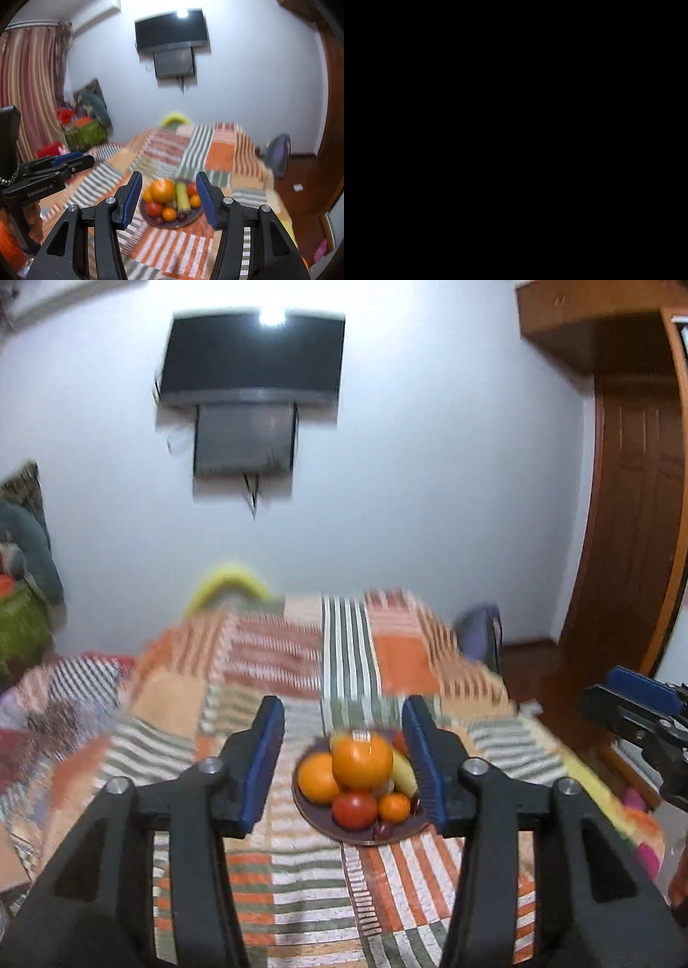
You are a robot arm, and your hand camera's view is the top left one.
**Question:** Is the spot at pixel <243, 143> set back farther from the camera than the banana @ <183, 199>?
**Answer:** Yes.

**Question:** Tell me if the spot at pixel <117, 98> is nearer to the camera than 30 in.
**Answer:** No.

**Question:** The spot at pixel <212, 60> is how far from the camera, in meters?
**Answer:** 1.054 m.

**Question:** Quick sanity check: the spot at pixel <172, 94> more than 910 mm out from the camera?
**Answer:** Yes.

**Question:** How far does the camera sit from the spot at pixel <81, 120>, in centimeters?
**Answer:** 129.9 cm.

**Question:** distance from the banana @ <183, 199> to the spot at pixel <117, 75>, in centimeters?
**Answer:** 153.8 cm.

